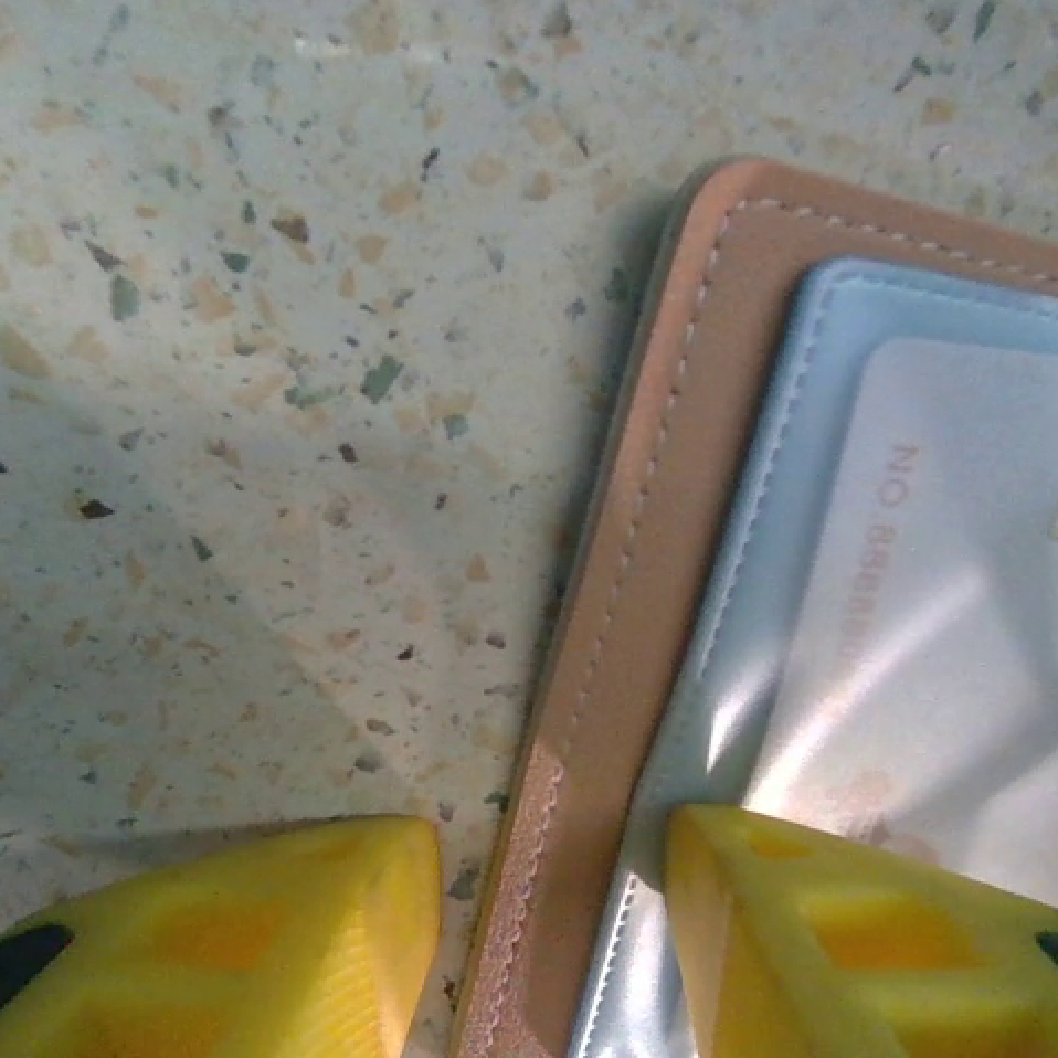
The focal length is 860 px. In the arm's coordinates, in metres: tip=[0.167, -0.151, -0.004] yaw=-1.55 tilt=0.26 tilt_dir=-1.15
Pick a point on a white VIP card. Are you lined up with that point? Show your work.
White VIP card: pixel (1030, 566)
Going straight down, the gripper lands at: (548, 842)
Error right in the image ≈ 0.048 m
Error up in the image ≈ 0.031 m
Image right, in the arm's axes = (cos(yaw), sin(yaw)) = (cos(-1.55), sin(-1.55)) = (0.021, -1.000)
Image up, in the arm's axes = (-sin(yaw), cos(yaw)) = (1.000, 0.021)
Move = error right × image right + error up × image up = 0.048 × (0.021, -1.000) + 0.031 × (1.000, 0.021) = (0.032, -0.047) m
Goal = tip + move = (0.167, -0.151) + (0.032, -0.047) = (0.199, -0.198) m
Distance to move = √(0.032² + (-0.047)²) = 0.057 m
Lined up (within 0.02 m)? 0.057 ≥ 0.02, so no
